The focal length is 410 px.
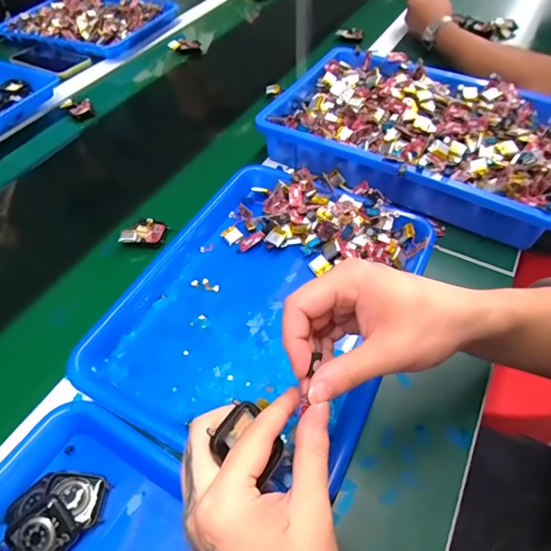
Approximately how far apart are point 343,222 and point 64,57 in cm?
69.7

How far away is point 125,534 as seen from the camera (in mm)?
295

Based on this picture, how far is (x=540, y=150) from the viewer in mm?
450

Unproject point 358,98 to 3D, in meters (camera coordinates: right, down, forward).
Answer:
(0.115, -0.246, 0.562)

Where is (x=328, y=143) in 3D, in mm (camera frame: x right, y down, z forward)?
(63, -157, 483)

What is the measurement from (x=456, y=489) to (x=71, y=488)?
0.287 m

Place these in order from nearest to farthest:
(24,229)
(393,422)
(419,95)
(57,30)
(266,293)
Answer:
(393,422) → (266,293) → (419,95) → (57,30) → (24,229)

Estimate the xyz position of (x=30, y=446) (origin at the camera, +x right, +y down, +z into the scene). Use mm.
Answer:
(-195, 136, 324)

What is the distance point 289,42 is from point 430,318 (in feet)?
4.500

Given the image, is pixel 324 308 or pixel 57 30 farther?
pixel 57 30

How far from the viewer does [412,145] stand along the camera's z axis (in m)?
0.492

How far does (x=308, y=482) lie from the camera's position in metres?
0.215

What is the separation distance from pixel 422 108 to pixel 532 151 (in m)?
0.157

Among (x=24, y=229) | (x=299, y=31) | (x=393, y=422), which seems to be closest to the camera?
(x=393, y=422)

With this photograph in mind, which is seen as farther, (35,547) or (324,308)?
(35,547)

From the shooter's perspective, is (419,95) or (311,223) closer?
(311,223)

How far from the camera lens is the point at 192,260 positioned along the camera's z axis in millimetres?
450

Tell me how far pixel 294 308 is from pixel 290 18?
1.341 meters

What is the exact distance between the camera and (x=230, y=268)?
441 mm

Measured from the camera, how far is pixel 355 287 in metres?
0.240

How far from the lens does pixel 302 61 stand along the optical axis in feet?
4.573

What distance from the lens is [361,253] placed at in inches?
16.90

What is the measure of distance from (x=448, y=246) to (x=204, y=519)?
1.262ft
